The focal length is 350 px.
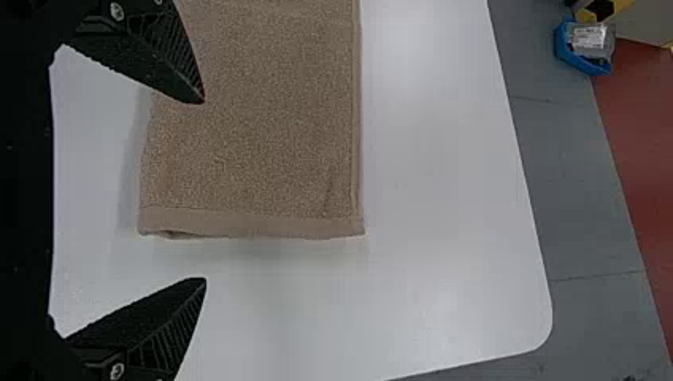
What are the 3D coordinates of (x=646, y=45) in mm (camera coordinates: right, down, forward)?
(1879, -886, 2109)

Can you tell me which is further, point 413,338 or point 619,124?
point 619,124

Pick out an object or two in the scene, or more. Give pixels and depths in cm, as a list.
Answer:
- white worktop [445,237]: 31.9 cm
- tan towel [254,134]: 27.7 cm
- blue bin [565,50]: 172.7 cm
- red strip [634,159]: 178.0 cm

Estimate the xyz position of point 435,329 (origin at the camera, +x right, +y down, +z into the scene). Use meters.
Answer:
(0.080, 0.120, 0.293)

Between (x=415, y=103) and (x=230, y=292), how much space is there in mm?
243

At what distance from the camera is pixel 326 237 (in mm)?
267

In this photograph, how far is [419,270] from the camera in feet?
0.990

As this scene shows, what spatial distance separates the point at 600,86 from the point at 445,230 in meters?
2.091

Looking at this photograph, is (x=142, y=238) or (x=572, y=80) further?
(x=572, y=80)

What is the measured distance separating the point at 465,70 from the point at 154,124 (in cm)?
31.5

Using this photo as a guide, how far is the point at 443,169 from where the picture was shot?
0.338m

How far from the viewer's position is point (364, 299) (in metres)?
0.279

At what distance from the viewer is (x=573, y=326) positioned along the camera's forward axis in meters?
1.361

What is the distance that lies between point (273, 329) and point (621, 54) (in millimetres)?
2581

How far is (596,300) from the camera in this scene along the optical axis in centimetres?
143.5

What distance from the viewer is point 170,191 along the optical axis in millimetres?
234

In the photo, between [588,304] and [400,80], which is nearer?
[400,80]

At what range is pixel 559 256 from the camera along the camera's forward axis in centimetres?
143.0
